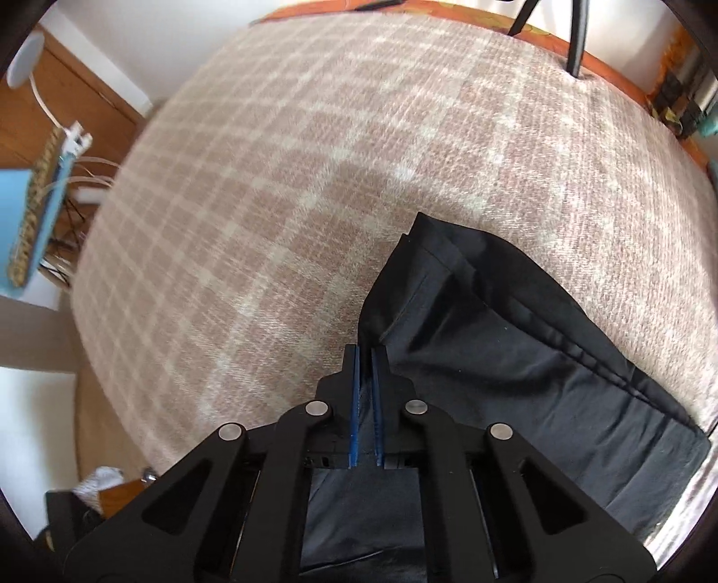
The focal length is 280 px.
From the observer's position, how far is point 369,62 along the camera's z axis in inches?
7.46

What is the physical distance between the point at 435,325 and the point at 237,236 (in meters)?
0.145

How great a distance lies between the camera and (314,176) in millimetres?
177

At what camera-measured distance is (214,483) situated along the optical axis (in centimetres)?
4.7

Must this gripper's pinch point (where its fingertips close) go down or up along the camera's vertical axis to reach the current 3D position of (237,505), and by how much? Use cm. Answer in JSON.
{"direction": "down", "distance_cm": 1.8}

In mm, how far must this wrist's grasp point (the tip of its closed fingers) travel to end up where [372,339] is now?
15

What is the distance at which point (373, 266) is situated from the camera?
0.515 ft

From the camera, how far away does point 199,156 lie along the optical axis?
0.222m

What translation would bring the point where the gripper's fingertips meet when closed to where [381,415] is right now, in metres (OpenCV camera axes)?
(0.006, 0.002, -0.053)

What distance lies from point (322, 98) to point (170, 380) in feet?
0.873

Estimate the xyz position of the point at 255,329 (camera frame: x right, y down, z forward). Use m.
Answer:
(-0.066, 0.027, 0.169)

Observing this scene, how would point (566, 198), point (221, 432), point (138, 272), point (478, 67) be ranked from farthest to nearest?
point (138, 272)
point (478, 67)
point (566, 198)
point (221, 432)

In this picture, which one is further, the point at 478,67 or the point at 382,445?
the point at 478,67

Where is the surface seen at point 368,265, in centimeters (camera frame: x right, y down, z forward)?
(0.6, -1.2, 15.8)

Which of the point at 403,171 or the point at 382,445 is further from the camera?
the point at 403,171

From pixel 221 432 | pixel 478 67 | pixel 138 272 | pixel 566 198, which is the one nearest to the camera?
pixel 221 432

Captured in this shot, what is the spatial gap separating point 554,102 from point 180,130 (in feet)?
1.280

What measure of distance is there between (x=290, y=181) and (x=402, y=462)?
7.06 inches

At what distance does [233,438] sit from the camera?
6.2cm

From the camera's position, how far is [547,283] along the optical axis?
0.129 m

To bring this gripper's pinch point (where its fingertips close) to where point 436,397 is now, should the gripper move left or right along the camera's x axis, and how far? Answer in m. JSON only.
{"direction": "right", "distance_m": 0.041}

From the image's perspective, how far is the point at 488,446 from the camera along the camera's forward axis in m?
0.062

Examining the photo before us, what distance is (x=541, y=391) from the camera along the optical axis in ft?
0.397

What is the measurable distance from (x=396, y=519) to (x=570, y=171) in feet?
0.820

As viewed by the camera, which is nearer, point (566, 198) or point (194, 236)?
point (566, 198)

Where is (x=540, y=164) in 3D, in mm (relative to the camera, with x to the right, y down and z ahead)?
(119, -80, 140)

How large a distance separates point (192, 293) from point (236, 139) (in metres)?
0.141
